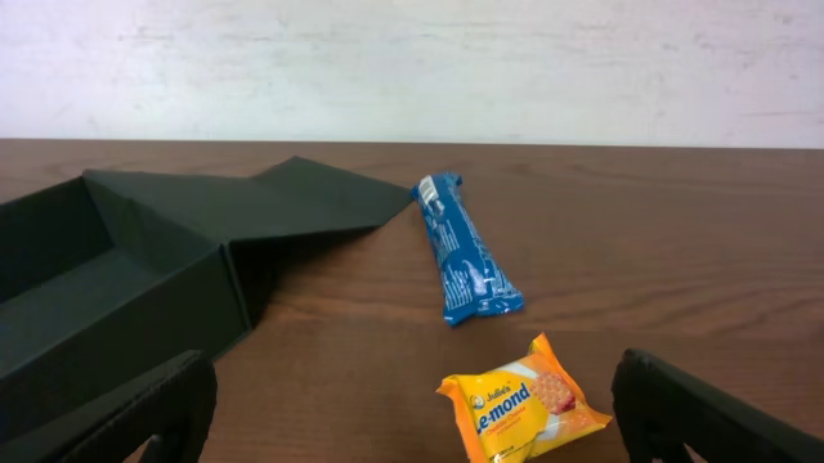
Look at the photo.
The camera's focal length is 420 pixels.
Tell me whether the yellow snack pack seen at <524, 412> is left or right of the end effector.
right

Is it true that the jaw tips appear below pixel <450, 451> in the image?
no

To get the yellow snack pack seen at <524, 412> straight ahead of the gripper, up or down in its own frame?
down

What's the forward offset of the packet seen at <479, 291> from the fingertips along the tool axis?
18.3 cm

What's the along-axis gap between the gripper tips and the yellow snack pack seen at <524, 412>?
9.7 cm

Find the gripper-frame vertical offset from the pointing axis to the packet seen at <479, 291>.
down by 9.4 cm

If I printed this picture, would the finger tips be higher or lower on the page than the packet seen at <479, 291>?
lower

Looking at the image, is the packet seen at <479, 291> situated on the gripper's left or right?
right

